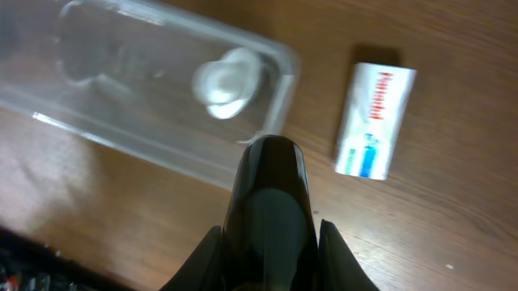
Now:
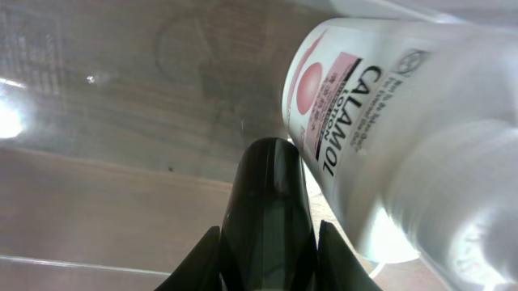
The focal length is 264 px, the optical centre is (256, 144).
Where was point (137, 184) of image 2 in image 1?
[164, 130]
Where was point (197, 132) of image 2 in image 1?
[195, 104]
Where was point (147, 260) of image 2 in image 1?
[161, 181]
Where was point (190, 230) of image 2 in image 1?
[186, 163]
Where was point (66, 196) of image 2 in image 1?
[131, 132]
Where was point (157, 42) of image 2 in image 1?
[184, 61]
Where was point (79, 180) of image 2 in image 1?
[139, 124]
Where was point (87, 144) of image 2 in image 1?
[147, 105]
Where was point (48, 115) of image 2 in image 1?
[135, 89]
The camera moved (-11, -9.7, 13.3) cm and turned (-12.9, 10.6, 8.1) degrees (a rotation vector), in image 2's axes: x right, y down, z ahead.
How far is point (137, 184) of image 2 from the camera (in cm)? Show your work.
Match in image 1: (164, 130)
Lens distortion: small
Without the rotation = (164, 130) rotated by (12.9, -10.6, -8.1) degrees = (95, 83)
Shift in y = 83 - 184 = -101 px
Pixels from centre = 83 - 144 = -61 px
Depth = (focal length * move down - pixels from centre * move ahead) / shift = (264 * (-9.7) - (-61) * 13.3) / (-101) = (-2560.8 - (-811.3)) / (-101) = -1749.5 / (-101) = 17.3 cm
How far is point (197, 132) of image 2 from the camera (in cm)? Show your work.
Match in image 1: (195, 104)
Lens distortion: small
Without the rotation = (195, 104) rotated by (12.9, -10.6, -8.1) degrees = (125, 49)
Shift in y = 49 - 132 = -83 px
Pixels from centre = 49 - 144 = -95 px
Depth = (focal length * move down - pixels from centre * move ahead) / shift = (264 * (-9.7) - (-95) * 13.3) / (-83) = (-2560.8 - (-1263.5)) / (-83) = -1297.3 / (-83) = 15.6 cm
